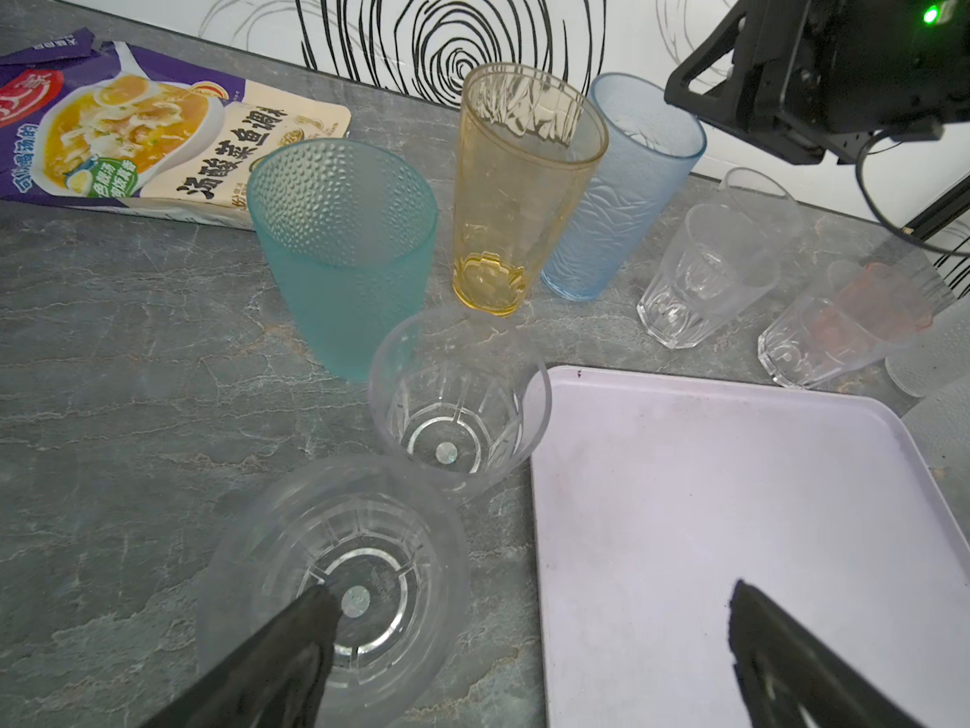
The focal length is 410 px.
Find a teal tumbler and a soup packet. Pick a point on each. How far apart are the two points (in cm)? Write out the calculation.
Teal tumbler: at (345, 279), depth: about 17.5 cm
Soup packet: at (111, 127), depth: about 27.6 cm
Gap across the image: about 23.7 cm
Depth gap = 27.6 - 17.5 = 10.1 cm
Straight-line distance = sqrt(gap across the image^2 + depth gap^2) = sqrt(23.7^2 + 10.1^2) = 25.8 cm
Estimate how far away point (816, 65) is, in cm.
19.1
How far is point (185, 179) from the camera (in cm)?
27.0
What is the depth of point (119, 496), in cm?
20.2
